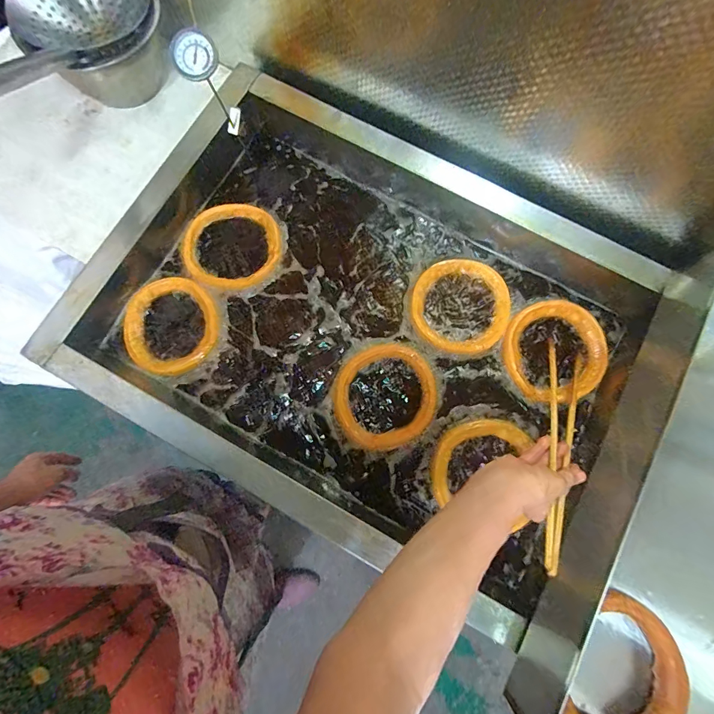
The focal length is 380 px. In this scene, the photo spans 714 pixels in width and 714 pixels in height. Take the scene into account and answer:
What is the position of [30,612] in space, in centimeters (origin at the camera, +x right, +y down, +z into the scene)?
(-18.5, 14.5, 21.8)

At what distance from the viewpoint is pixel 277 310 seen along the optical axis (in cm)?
64.0

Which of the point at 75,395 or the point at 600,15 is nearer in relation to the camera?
the point at 600,15

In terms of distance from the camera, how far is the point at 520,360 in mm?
628

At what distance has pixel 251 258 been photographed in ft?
2.149

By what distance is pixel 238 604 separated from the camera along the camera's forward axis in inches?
18.95

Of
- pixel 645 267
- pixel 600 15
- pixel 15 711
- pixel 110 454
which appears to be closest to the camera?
pixel 15 711

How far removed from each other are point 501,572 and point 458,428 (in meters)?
0.216

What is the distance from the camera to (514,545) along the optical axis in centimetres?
57.7

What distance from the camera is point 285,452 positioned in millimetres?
590

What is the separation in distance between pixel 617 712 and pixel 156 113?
108.6cm

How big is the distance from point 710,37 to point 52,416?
1.858m

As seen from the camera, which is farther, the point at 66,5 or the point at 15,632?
the point at 66,5

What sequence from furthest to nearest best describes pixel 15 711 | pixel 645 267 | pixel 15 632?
pixel 645 267 → pixel 15 632 → pixel 15 711

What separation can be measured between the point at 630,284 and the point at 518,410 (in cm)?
26.8

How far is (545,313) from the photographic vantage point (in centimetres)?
63.6

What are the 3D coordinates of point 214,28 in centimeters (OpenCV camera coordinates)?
(-24.2, -55.9, 65.3)

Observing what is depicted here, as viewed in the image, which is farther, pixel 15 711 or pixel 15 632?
pixel 15 632

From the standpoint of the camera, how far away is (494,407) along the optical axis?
60.5 cm

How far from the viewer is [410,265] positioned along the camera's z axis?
0.659 meters

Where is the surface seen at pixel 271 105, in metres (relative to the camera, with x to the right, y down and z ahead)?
(-0.146, -0.428, 0.653)

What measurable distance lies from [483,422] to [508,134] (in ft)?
1.382

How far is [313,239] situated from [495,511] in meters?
0.507
